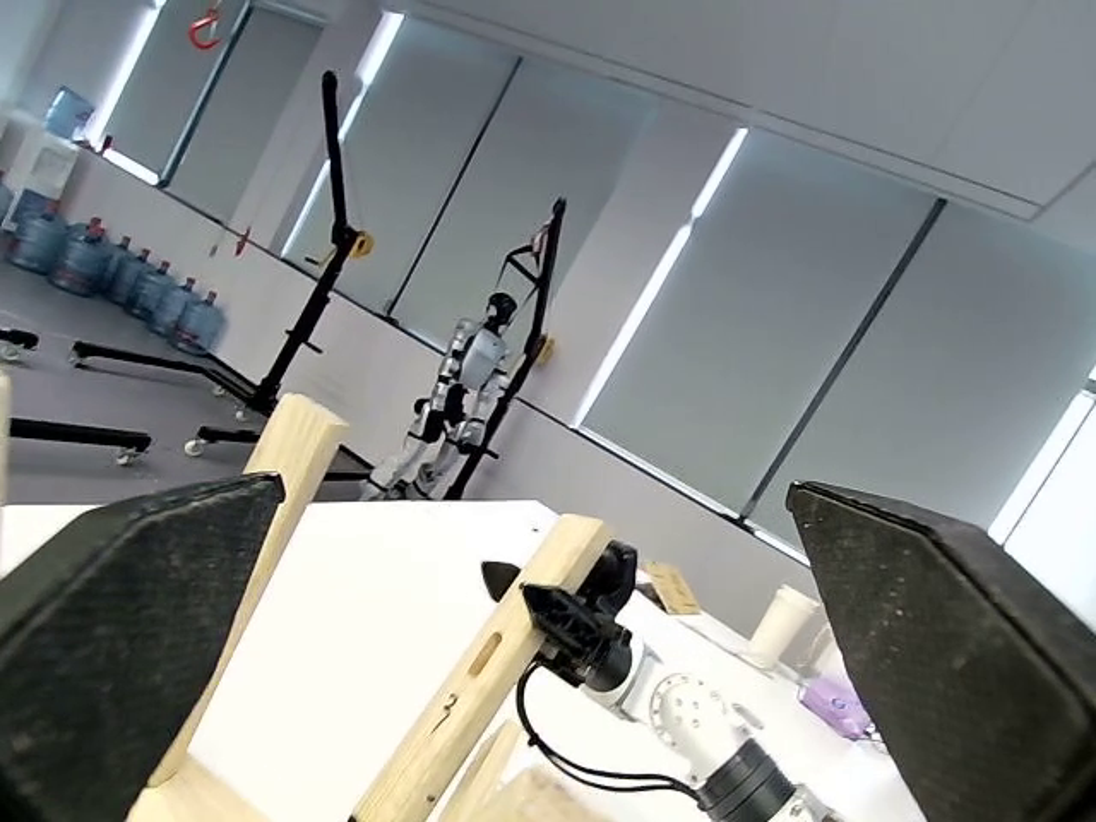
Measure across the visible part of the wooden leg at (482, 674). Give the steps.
Actual span: about 3.6 cm
Endpoints: (460, 659), (507, 691)
Span in the image = sqrt((507 - 460)^2 + (691 - 659)^2) = 57 px
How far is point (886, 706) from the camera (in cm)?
7.3
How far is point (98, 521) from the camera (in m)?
0.064
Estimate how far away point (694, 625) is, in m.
1.129
